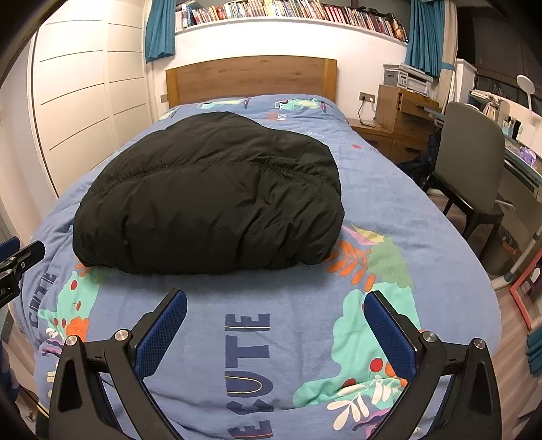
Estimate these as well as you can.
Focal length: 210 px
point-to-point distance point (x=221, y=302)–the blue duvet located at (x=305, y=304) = 117mm
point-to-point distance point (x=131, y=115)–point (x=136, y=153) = 1725mm
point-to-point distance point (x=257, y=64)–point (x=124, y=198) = 1812mm
